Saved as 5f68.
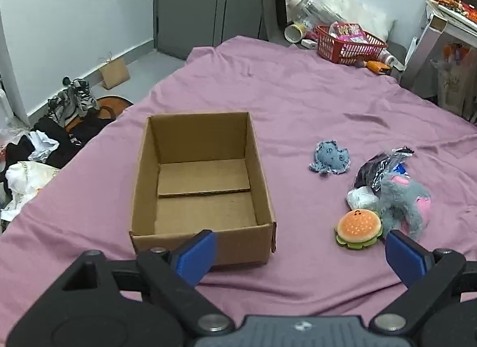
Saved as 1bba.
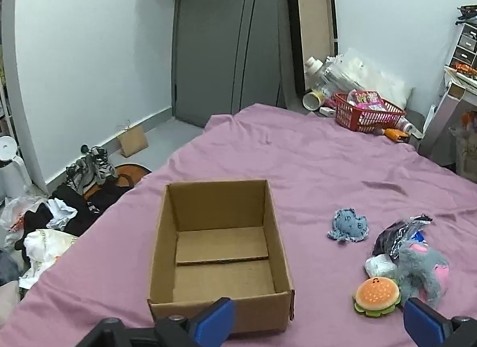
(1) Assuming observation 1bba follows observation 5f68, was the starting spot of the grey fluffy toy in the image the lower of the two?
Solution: No.
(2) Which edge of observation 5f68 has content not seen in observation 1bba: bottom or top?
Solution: Bottom.
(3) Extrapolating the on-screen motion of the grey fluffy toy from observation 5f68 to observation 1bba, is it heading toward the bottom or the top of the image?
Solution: The bottom.
